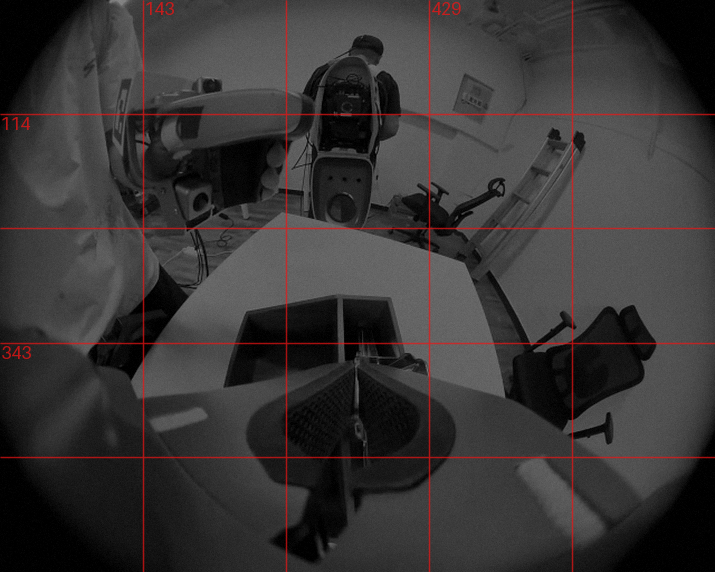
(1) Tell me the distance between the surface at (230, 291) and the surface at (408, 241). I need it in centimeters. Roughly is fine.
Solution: roughly 285 cm
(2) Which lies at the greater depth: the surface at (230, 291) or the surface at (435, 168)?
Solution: the surface at (435, 168)
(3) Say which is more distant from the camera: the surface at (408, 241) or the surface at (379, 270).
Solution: the surface at (408, 241)
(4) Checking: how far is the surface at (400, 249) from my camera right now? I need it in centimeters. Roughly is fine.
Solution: roughly 64 cm
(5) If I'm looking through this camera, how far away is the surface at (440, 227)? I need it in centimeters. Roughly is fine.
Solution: roughly 225 cm
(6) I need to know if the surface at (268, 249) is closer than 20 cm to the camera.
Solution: nope
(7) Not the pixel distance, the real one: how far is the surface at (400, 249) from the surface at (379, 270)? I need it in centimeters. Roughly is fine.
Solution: roughly 17 cm
